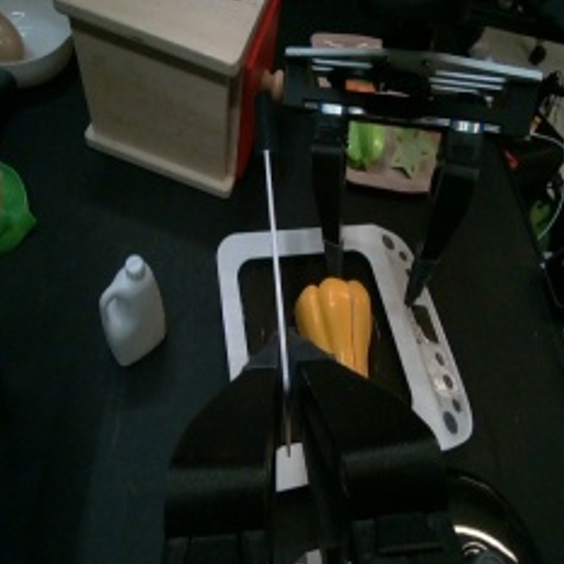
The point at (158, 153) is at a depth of 0.37 m.
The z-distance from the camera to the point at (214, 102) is 0.32 m.
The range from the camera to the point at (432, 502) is 0.07 m.
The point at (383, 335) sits 0.32 m from the camera.
